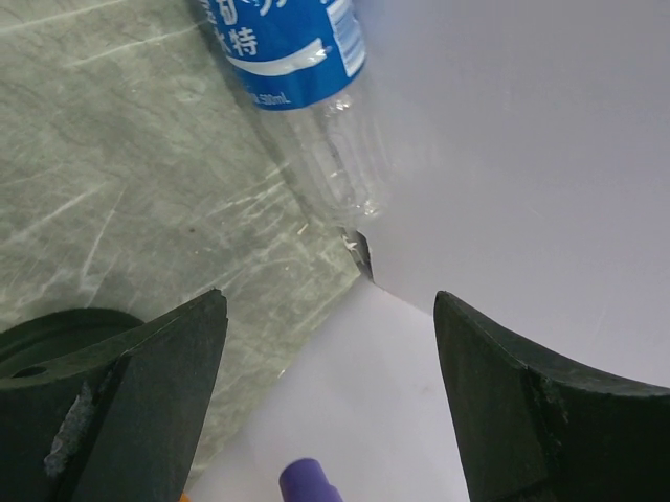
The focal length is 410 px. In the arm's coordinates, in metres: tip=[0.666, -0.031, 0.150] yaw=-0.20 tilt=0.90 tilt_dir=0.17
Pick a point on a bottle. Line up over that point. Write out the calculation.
Bottle: at (296, 51)
Where the gripper would land: (156, 199)
Gap right in the image: about 0.053 m
Gap up in the image: about 0.071 m
Image right, in the arm's axes = (cos(yaw), sin(yaw)) = (cos(-0.20), sin(-0.20)) = (0.980, -0.199)
Image up, in the arm's axes = (-sin(yaw), cos(yaw)) = (0.199, 0.980)
Move = gap right * image right + gap up * image up = 0.053 * (0.980, -0.199) + 0.071 * (0.199, 0.980) = (0.066, 0.059) m
New position = tip + move = (0.666, -0.031) + (0.066, 0.059) = (0.732, 0.028) m
Distance to move = sqrt(0.066^2 + 0.059^2) = 0.089 m
Lined up to begin with (within 0.02 m)? 0.089 >= 0.02, so no
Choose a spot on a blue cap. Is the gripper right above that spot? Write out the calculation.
Blue cap: at (304, 481)
Where the gripper would land: (156, 199)
Gap right in the image: about -0.013 m (measured in the arm's xy plane; from this camera angle, the point appears right of the landing spot)
Gap up in the image: about -0.123 m
Image right, in the arm's axes = (cos(yaw), sin(yaw)) = (cos(-0.20), sin(-0.20)) = (0.980, -0.199)
Image up, in the arm's axes = (-sin(yaw), cos(yaw)) = (0.199, 0.980)
Move = gap right * image right + gap up * image up = -0.013 * (0.980, -0.199) + (-0.123) * (0.199, 0.980) = (-0.037, -0.118) m
New position = tip + move = (0.666, -0.031) + (-0.037, -0.118) = (0.629, -0.149) m
Distance to move = sqrt((-0.037)^2 + (-0.118)^2) = 0.124 m
Lined up (within 0.02 m)? 0.124 >= 0.02, so no
